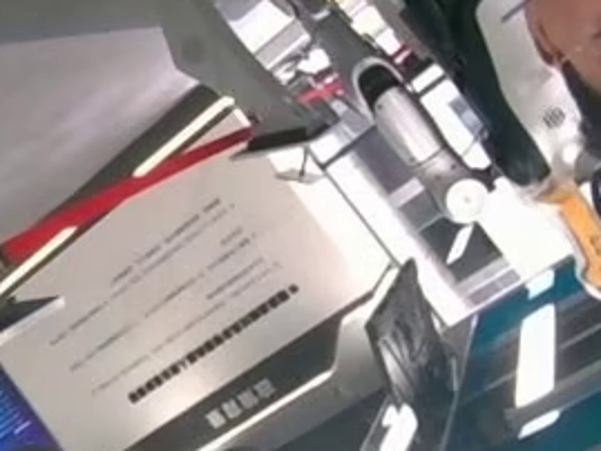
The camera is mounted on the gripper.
Input: How far is point <316, 188> from where the picture was taken in metres? Round it.
Output: around 6.9 metres
Input: How far is point <235, 369> from where the picture was taken in metres? Round it.
Output: around 7.0 metres
Input: How far is point <481, 14> from where the picture was taken in metres? Round it.
Output: around 2.0 metres
Input: How far is point <244, 349> from where the picture was taken in metres? Round it.
Output: around 7.0 metres
